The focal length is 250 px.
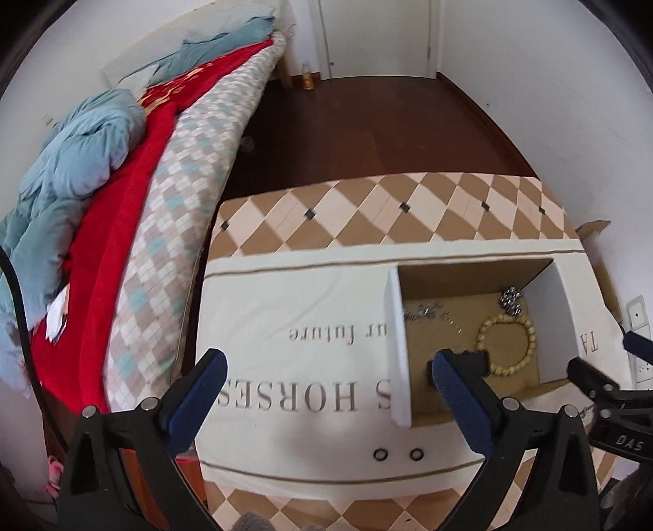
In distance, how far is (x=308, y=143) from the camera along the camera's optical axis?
1099 millimetres

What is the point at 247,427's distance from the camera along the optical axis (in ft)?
0.677

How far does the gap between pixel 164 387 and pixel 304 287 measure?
23.3 centimetres

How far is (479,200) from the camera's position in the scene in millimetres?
293

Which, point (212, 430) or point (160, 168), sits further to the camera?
point (160, 168)

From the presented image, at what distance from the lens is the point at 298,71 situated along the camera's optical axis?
1420 mm

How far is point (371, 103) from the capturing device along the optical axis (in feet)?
4.097

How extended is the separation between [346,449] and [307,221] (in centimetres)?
25.8

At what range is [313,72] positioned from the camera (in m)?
1.449

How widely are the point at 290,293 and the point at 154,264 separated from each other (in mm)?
217

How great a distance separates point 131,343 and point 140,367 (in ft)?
0.107

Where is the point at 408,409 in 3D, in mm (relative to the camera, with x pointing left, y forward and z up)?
(-52, 141, -85)

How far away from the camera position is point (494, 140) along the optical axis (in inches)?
40.67

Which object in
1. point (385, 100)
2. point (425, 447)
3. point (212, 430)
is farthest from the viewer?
point (385, 100)

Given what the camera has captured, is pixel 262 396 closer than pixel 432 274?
No

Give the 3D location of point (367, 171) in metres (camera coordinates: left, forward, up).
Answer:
(-0.164, 0.965, 0.438)

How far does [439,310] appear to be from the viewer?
23.7 centimetres

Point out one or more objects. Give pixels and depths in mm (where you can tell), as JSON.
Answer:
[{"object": "wooden bead bracelet", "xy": [506, 347]}, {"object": "open cardboard box", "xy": [398, 327], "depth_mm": 167}, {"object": "silver chain", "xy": [512, 300]}]
